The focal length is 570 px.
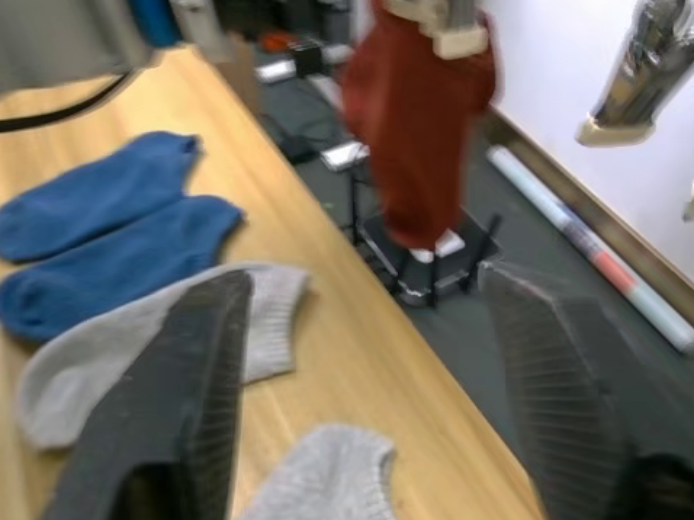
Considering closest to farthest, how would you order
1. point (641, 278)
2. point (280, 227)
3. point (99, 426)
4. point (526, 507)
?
1. point (99, 426)
2. point (526, 507)
3. point (280, 227)
4. point (641, 278)

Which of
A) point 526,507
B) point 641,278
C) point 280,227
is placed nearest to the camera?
point 526,507

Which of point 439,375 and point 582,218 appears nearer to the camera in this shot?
point 439,375

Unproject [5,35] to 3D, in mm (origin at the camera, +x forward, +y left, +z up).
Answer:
(193, 124, 81)

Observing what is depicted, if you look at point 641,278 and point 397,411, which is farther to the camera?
point 641,278

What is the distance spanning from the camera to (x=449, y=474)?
300 mm

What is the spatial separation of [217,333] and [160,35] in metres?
0.186

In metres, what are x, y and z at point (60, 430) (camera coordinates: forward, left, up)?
(0.320, 0.163, -0.097)

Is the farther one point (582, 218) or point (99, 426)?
point (582, 218)

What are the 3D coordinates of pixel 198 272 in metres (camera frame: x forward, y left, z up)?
(0.388, 0.102, -0.008)

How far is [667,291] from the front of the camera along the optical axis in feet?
3.872

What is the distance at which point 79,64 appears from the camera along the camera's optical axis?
216 mm

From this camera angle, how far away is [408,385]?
1.092 ft

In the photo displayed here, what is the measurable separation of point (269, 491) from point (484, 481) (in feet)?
0.359

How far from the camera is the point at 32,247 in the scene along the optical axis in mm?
412

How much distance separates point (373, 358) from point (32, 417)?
20.1cm

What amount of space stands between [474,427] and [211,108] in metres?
0.377

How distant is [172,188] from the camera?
454 mm

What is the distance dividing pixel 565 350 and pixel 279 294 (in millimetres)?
308

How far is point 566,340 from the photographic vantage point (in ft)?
0.238

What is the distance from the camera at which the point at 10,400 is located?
339mm

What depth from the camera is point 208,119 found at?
519mm
